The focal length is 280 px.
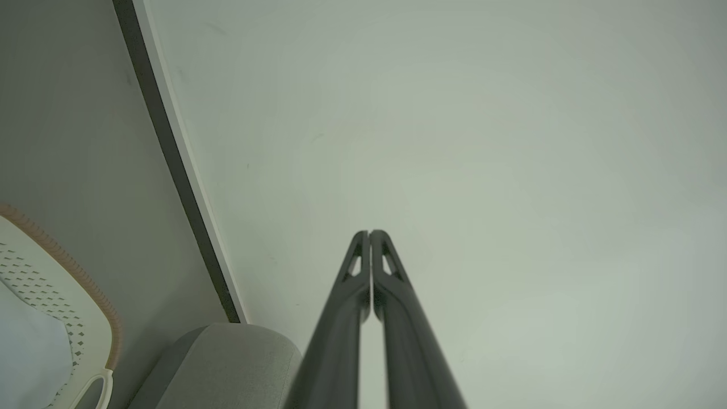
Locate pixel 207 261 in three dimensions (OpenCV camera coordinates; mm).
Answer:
(-477, 136, 836)

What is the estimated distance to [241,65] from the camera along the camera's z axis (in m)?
0.556

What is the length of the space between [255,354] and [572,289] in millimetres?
917

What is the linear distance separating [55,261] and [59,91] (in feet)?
1.019

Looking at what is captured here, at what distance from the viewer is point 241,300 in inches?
36.49

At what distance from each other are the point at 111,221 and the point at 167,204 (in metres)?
0.157

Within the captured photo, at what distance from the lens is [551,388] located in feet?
3.747

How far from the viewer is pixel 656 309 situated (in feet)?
2.852

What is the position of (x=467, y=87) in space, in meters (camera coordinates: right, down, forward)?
(0.212, -0.266, 0.563)

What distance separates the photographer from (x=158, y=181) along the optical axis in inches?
25.60

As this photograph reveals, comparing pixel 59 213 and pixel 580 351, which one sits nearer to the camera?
pixel 59 213

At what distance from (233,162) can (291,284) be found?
16.22 inches

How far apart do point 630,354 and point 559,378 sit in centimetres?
27.5

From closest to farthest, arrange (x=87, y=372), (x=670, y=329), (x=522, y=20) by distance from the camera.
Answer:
(x=87, y=372) < (x=522, y=20) < (x=670, y=329)

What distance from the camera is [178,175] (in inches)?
27.06

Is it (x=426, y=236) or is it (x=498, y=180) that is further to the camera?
(x=426, y=236)

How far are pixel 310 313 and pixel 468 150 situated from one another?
2.336ft

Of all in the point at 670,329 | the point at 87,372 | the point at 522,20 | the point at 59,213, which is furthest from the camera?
the point at 670,329

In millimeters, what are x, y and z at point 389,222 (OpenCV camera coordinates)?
(68, 16, 740)

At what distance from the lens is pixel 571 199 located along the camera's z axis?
67.8 cm

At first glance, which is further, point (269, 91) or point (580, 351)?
point (580, 351)

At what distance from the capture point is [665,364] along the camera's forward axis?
3.400ft

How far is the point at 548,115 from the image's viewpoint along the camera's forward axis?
0.582m
